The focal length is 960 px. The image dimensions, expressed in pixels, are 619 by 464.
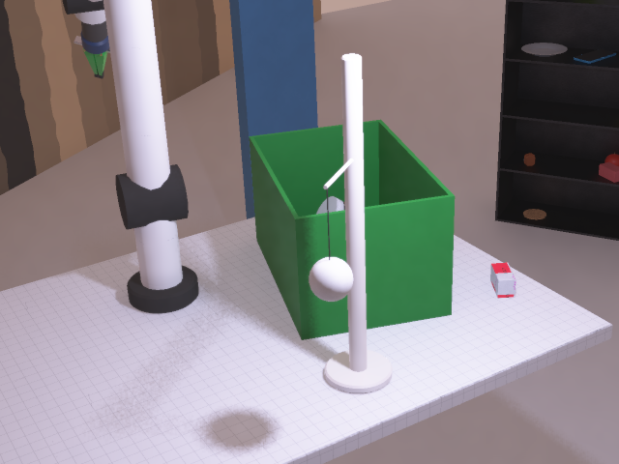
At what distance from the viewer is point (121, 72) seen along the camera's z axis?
1490 mm

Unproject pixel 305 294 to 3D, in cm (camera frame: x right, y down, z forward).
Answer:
(-0.7, 10.0, 152.8)

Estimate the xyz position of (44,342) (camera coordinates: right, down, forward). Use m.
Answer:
(-0.444, 0.185, 1.589)

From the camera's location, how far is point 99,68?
6.392 feet

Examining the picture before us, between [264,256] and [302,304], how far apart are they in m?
0.308

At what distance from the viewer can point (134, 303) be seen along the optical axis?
166.5 cm

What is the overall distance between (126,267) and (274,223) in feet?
1.108

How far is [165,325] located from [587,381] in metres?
1.538

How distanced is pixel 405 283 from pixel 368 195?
1.234ft

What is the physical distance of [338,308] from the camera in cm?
155.5

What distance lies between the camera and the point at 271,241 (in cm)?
172.0

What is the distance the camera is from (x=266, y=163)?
65.84 inches

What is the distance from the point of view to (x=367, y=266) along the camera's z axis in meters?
1.534

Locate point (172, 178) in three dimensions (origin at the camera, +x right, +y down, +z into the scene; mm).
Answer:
(-229, -90, 1593)

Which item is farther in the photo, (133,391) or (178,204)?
(178,204)

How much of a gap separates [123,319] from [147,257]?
116mm

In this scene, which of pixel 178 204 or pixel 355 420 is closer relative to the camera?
pixel 355 420

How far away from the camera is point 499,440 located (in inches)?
98.96

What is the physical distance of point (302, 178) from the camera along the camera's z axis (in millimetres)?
1854

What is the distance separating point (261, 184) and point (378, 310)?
13.17 inches
